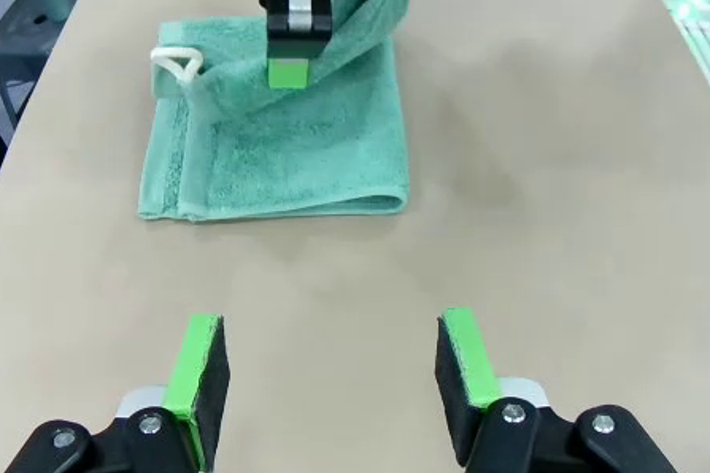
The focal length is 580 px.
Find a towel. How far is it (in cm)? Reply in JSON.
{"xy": [240, 149], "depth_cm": 40.0}
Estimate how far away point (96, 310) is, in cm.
33.3
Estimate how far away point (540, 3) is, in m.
0.500
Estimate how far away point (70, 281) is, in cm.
34.5
